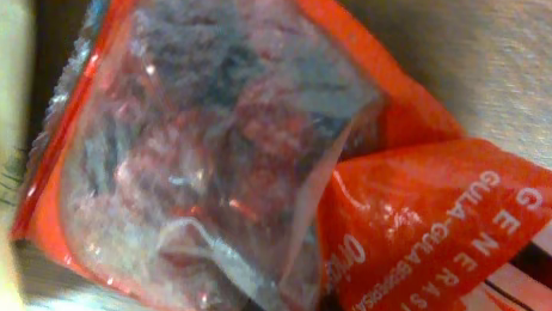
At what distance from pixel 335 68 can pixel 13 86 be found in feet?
0.334

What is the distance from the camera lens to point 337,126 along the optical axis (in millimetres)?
87

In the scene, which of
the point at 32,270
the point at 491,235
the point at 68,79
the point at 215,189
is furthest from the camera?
the point at 32,270

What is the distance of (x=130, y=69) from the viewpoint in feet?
0.356

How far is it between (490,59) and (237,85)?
0.204 ft

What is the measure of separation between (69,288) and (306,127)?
11.3cm

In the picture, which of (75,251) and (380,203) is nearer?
(380,203)

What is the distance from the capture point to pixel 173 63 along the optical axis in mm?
102

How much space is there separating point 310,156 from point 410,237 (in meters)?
0.027

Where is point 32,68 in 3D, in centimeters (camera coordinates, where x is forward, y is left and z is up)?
(12.9, 7.9, 2.8)

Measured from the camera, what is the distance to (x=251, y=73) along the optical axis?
3.68 inches

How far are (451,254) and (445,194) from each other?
0.45 inches

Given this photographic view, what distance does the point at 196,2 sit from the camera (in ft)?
0.327

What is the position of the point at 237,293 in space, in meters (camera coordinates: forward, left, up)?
(0.089, 0.009, -0.032)

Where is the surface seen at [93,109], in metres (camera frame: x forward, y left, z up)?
(0.114, 0.052, 0.013)

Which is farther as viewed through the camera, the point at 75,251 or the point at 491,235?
the point at 75,251

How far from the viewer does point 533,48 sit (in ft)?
0.298

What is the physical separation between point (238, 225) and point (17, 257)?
0.357 ft

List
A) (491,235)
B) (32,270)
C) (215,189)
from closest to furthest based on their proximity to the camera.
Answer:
1. (491,235)
2. (215,189)
3. (32,270)

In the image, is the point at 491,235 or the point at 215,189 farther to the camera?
the point at 215,189

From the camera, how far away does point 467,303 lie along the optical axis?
0.070m

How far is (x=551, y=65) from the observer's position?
9.1cm

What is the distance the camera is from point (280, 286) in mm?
80
